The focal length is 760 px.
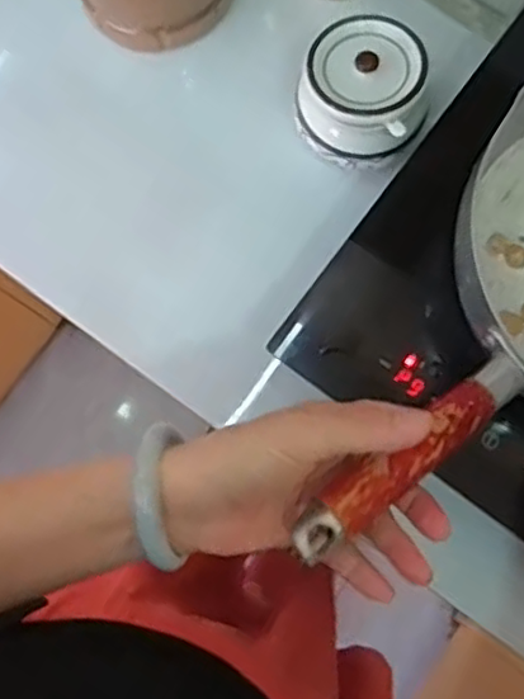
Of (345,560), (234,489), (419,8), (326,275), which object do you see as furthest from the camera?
(419,8)

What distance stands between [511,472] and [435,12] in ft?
1.332

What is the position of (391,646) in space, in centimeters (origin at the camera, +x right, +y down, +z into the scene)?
(22.6, 51.8, 136.0)

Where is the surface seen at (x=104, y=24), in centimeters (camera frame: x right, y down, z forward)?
(-13.3, -27.4, 62.1)

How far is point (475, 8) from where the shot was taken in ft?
2.130

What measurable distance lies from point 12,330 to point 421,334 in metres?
0.698

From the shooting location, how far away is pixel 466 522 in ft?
1.993

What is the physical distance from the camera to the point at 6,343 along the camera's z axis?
1.045 m

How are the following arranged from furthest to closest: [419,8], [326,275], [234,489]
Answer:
[419,8] > [326,275] > [234,489]

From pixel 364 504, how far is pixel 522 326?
173mm

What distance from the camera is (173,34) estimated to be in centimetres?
61.7

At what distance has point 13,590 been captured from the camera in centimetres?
36.9

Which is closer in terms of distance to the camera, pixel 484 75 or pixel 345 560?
pixel 345 560

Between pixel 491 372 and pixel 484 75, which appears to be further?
pixel 484 75

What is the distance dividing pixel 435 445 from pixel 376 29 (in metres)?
0.310

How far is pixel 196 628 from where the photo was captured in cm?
51.4

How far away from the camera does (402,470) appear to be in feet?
1.228

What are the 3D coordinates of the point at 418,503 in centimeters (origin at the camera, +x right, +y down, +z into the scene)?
(7.9, 7.7, 38.8)

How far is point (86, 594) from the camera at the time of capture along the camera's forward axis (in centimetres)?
54.4

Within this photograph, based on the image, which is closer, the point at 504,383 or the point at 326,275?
the point at 504,383

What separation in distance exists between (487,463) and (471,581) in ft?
0.382

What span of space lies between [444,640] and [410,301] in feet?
3.289

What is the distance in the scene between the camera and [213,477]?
1.132 ft
